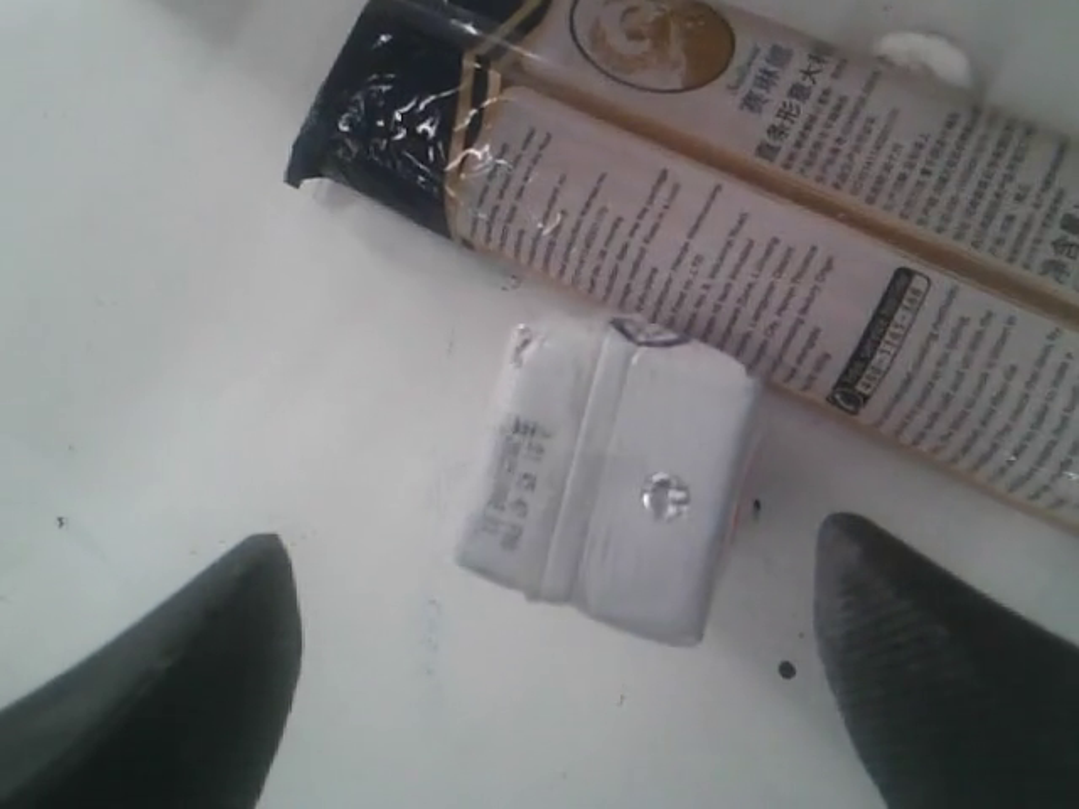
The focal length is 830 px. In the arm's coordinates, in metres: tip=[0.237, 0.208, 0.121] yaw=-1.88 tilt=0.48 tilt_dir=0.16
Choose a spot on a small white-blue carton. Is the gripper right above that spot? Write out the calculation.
Small white-blue carton: at (609, 479)
Going straight down, the gripper lands at: (563, 586)
Error right in the image: about 0.007 m
Error up in the image: about 0.017 m
Image right, in the arm's axes = (cos(yaw), sin(yaw)) = (cos(-1.88), sin(-1.88)) = (-0.304, -0.953)
Image up, in the arm's axes = (-sin(yaw), cos(yaw)) = (0.953, -0.304)
Move = error right * image right + error up * image up = 0.007 * (-0.304, -0.953) + 0.017 * (0.953, -0.304) = (0.014, -0.012) m
Goal = tip + move = (0.237, 0.208) + (0.014, -0.012) = (0.251, 0.196) m
Distance to move = sqrt(0.014^2 + (-0.012)^2) = 0.018 m
Lined up (within 0.02 m)? 0.018 < 0.02, so yes
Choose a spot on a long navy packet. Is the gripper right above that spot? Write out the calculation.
Long navy packet: at (759, 255)
Going straight down, the gripper lands at: (563, 586)
Error right in the image: about 0.034 m
Error up in the image: about 0.068 m
Image right, in the arm's axes = (cos(yaw), sin(yaw)) = (cos(-1.88), sin(-1.88)) = (-0.304, -0.953)
Image up, in the arm's axes = (-sin(yaw), cos(yaw)) = (0.953, -0.304)
Move = error right * image right + error up * image up = 0.034 * (-0.304, -0.953) + 0.068 * (0.953, -0.304) = (0.054, -0.053) m
Goal = tip + move = (0.237, 0.208) + (0.054, -0.053) = (0.291, 0.155) m
Distance to move = sqrt(0.054^2 + (-0.053)^2) = 0.076 m
Lined up (within 0.02 m)? 0.076 >= 0.02, so no
